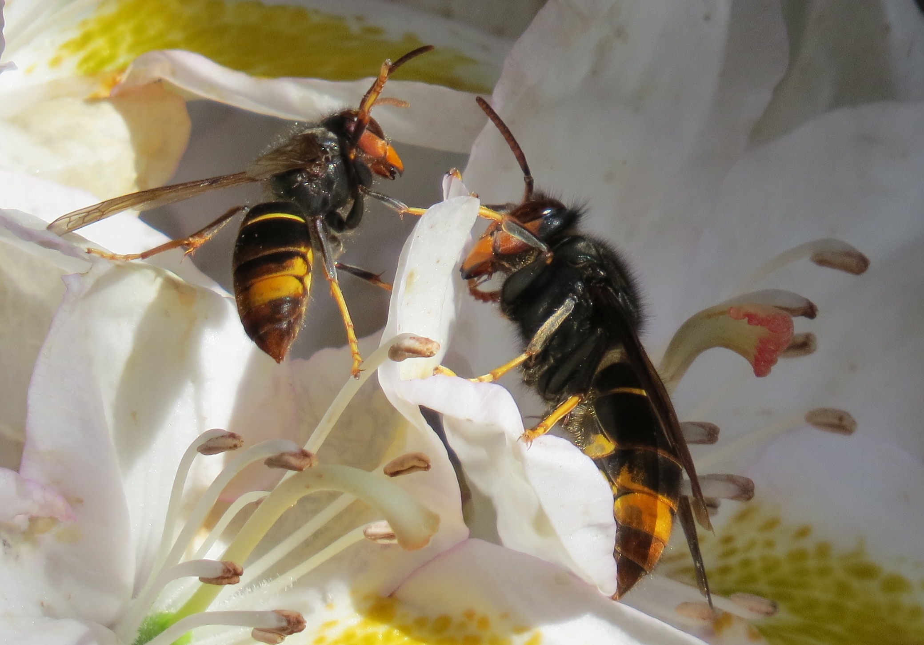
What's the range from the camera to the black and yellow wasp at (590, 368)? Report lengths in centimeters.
9.5 centimeters from the camera.
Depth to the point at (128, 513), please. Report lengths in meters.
Roughly 0.092 meters from the viewpoint.
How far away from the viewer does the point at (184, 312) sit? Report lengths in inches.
Maybe 3.7 inches.
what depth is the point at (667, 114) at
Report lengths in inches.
Close to 4.2 inches.
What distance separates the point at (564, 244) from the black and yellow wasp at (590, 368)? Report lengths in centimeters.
About 0.8 centimeters, straight-line.
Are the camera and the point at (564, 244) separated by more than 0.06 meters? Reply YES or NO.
YES
